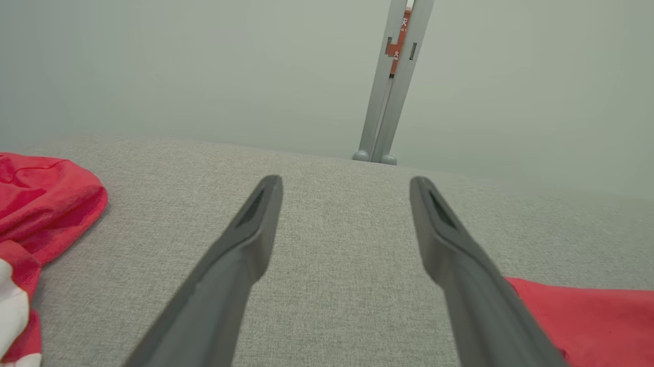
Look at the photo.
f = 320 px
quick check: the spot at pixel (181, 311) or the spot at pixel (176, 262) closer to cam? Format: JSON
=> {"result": "spot at pixel (181, 311)"}
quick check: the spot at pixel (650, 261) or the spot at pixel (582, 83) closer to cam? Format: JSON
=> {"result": "spot at pixel (650, 261)"}
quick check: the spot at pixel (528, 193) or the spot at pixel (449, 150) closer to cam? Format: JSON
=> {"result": "spot at pixel (528, 193)"}
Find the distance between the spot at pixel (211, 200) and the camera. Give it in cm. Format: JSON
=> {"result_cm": 30.4}
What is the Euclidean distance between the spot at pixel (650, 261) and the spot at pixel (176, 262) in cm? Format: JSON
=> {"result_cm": 47.4}
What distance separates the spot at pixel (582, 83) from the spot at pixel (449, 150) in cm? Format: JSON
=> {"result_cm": 32.5}
